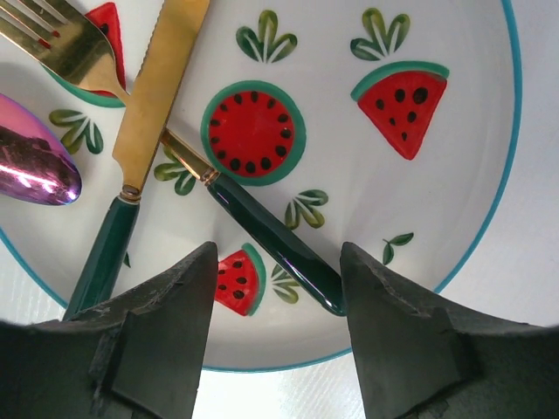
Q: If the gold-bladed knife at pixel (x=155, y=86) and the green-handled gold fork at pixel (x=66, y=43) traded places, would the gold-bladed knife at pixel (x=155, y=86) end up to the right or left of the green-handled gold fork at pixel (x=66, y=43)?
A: left
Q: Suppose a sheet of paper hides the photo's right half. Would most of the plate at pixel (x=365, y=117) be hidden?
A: yes
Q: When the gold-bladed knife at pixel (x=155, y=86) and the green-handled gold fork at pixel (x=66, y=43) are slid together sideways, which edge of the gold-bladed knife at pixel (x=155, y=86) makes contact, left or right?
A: left
